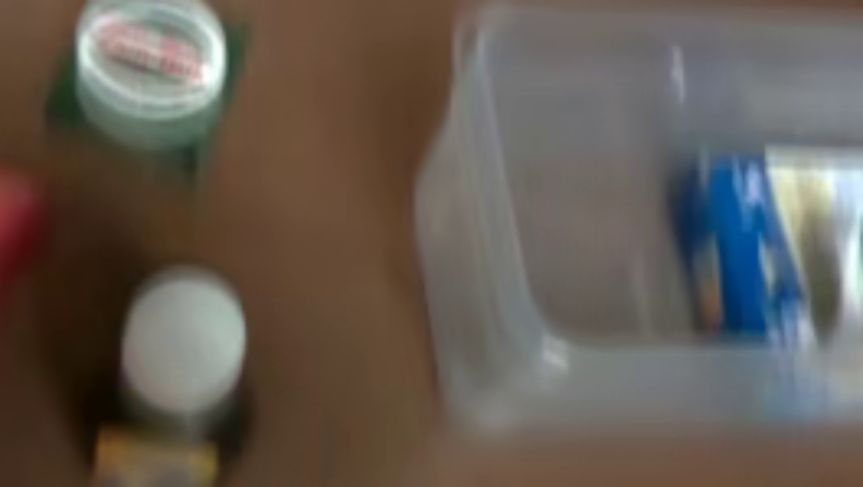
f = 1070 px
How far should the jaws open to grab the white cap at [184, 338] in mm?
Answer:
Approximately 30 mm
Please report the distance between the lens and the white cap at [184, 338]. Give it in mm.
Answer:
Approximately 265 mm
